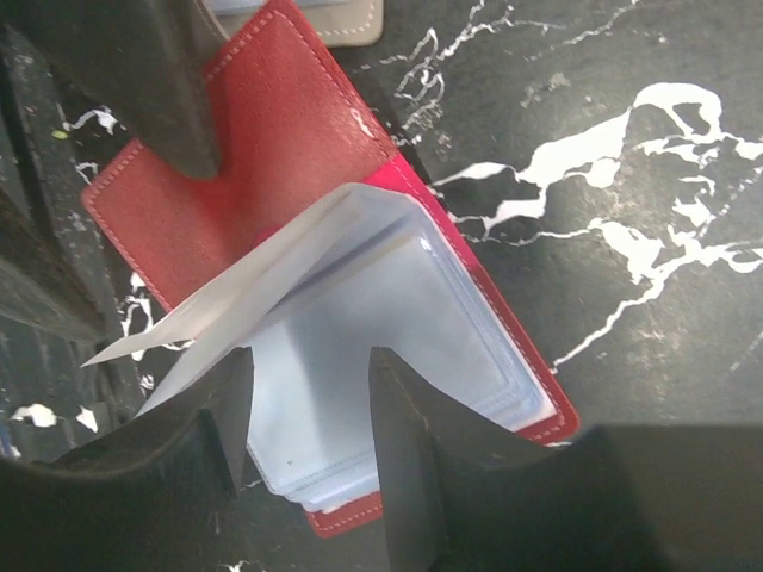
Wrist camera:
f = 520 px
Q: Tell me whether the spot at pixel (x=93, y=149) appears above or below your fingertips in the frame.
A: In the frame, the spot at pixel (x=93, y=149) is above the fingertips.
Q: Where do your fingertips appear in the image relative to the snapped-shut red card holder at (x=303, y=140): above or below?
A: In the image, the fingertips are below the snapped-shut red card holder at (x=303, y=140).
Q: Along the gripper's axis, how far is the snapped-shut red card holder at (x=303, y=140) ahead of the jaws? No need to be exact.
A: 6 centimeters from the fingertips.
